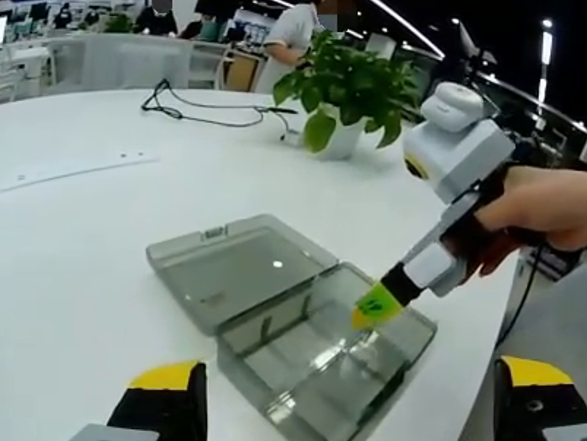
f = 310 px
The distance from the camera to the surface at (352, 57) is 0.625m.
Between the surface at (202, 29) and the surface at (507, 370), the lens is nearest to the surface at (507, 370).
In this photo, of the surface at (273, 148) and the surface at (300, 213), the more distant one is the surface at (273, 148).
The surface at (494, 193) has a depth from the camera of 0.174m.
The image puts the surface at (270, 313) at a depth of 0.247m.
